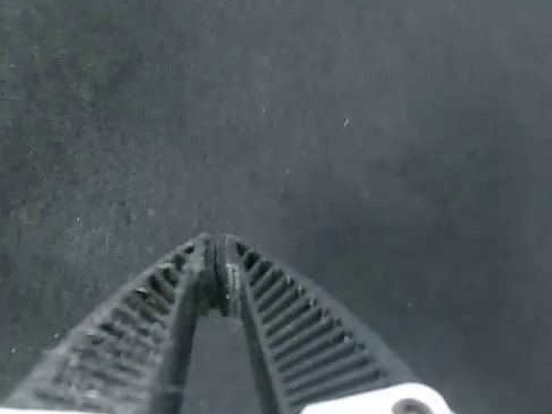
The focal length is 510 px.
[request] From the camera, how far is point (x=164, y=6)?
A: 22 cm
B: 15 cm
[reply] A: 22 cm
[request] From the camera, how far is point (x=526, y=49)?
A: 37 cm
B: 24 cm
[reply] B: 24 cm
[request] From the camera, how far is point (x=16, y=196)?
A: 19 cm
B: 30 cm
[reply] A: 19 cm
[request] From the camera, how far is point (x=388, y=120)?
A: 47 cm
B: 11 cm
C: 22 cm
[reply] C: 22 cm
